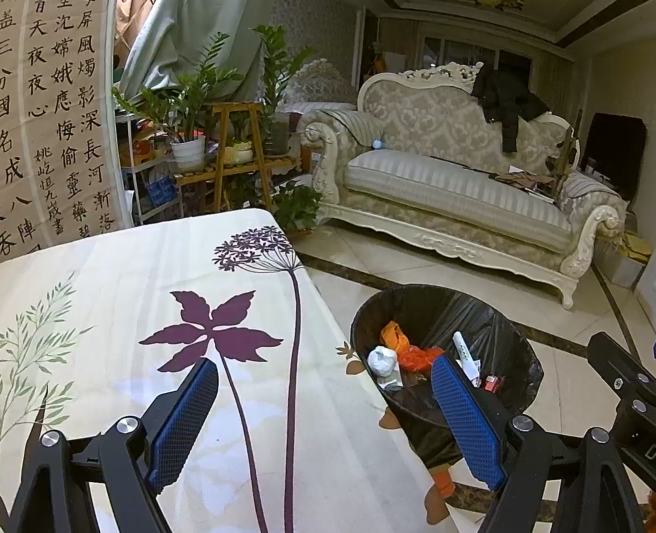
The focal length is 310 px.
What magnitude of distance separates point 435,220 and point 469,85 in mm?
1150

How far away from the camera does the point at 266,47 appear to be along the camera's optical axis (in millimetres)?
1035

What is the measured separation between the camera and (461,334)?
18.42 inches

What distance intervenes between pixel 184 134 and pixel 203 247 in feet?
3.344

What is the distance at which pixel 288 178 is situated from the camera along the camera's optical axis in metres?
2.625

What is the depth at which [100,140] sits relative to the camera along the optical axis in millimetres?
789

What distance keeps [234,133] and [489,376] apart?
1.312m

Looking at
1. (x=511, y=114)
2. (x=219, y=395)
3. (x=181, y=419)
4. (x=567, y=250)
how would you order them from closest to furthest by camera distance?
(x=181, y=419), (x=219, y=395), (x=567, y=250), (x=511, y=114)

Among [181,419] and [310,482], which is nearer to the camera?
[181,419]

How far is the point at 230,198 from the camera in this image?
1397 mm

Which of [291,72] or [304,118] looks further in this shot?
[304,118]

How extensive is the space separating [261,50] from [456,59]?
482.6cm

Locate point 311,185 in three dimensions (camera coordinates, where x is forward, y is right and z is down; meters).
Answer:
(1.769, -0.098, -0.477)

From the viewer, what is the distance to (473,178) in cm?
143.2

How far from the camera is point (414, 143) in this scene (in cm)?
193.6

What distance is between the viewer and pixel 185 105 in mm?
1054

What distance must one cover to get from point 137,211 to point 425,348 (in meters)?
1.346

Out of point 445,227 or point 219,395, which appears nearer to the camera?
point 219,395

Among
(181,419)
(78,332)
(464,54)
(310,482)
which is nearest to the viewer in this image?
(181,419)

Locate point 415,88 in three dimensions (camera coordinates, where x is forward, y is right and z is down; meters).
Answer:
(1.876, 0.626, -1.290)

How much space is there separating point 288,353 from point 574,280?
68.77 inches

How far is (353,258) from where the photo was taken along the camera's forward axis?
1.613m

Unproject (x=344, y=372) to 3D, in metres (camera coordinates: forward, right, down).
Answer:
(0.245, 0.014, 0.088)
